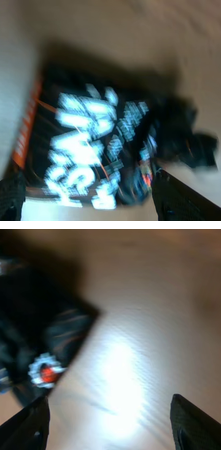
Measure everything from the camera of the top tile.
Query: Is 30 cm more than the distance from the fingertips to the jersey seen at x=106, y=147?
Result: yes
